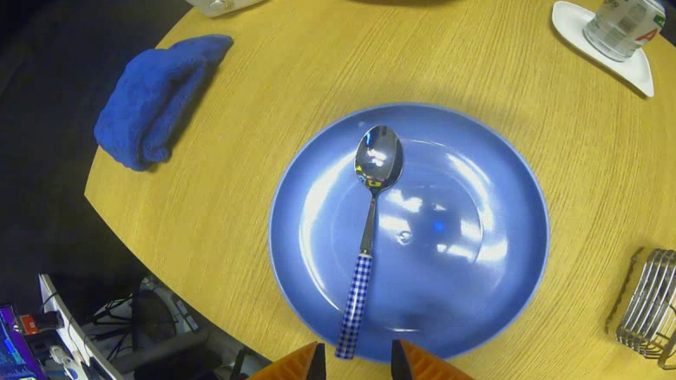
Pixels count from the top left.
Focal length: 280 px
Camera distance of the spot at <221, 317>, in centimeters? Depth: 25cm.
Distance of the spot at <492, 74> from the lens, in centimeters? It's roughly 21cm from the lens.
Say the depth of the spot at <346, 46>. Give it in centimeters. I'd estimate 26cm.
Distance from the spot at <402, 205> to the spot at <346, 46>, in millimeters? 198mm or so.
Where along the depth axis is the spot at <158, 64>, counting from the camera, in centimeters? I'd say 25cm.
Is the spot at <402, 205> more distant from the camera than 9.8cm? yes
